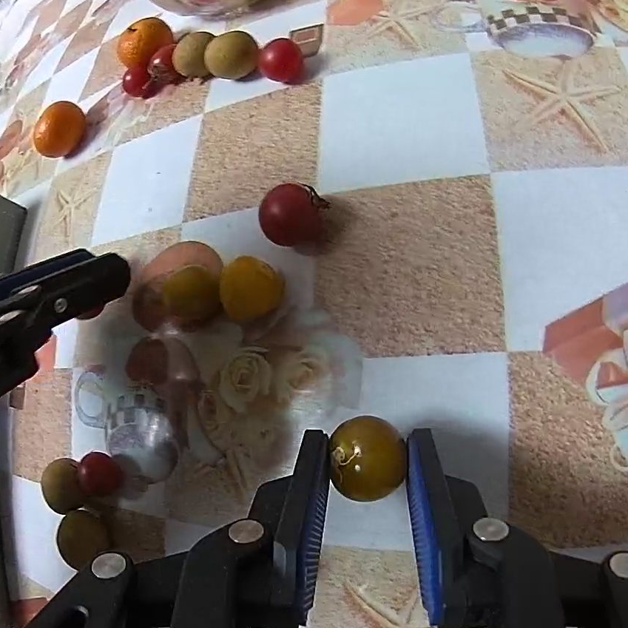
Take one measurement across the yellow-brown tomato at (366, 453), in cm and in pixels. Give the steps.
Real span ≈ 2.3 cm
Edge pixels: (365, 415), (369, 502)
Apparent span = √((369 - 365)² + (502 - 415)²) = 87 px
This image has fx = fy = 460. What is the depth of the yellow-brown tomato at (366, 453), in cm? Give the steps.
Distance = focal length · real span / apparent span = 460 · 2.3 / 87 = 12.2 cm
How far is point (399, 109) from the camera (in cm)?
16.9
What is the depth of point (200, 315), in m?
0.165
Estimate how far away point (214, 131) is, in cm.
19.7
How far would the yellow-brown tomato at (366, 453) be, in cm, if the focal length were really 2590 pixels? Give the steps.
Distance = focal length · real span / apparent span = 2590 · 2.3 / 87 = 68.5 cm
